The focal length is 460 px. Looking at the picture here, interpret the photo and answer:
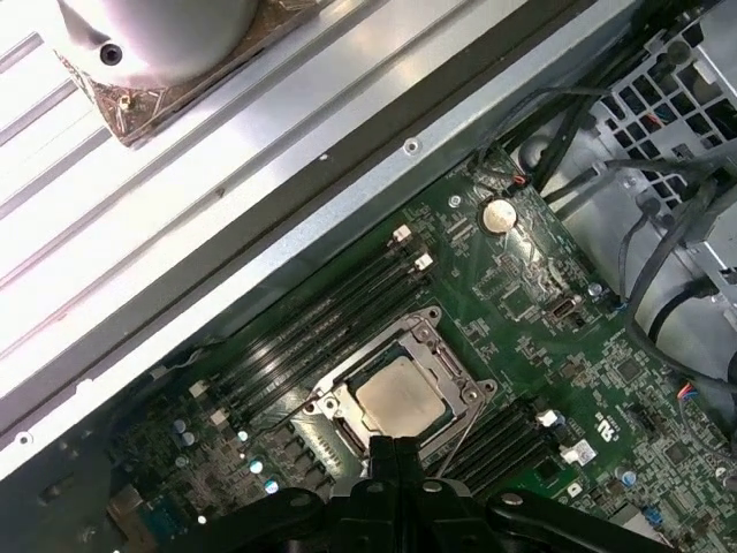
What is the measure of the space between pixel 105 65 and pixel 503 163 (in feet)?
0.82

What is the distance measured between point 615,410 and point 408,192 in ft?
0.60

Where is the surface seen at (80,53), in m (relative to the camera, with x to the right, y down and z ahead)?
(-0.167, -0.133, 0.264)

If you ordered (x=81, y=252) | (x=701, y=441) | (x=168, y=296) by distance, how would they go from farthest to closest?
(x=81, y=252), (x=701, y=441), (x=168, y=296)

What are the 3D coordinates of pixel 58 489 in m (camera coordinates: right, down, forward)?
(-0.133, 0.090, 0.196)

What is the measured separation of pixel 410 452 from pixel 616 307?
0.19 meters

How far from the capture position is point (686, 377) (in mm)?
267

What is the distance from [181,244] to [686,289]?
1.073 ft

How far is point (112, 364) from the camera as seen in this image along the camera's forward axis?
0.423ft

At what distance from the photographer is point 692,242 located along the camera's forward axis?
0.668ft

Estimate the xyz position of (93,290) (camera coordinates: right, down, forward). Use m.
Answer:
(-0.182, 0.006, 0.303)

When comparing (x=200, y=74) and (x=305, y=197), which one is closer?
(x=305, y=197)

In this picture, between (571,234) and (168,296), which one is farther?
(571,234)

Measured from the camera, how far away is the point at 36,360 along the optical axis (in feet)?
0.98

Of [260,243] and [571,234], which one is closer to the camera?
[260,243]

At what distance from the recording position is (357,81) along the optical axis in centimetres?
30.5

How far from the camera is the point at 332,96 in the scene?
0.31 m

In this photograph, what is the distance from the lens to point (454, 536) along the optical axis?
0.09 m

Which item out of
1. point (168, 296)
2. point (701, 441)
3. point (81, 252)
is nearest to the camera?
point (168, 296)

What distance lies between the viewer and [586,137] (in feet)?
0.97

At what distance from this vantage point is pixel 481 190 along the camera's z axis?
0.28 meters

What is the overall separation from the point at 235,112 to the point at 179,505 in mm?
253

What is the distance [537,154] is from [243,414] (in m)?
0.25
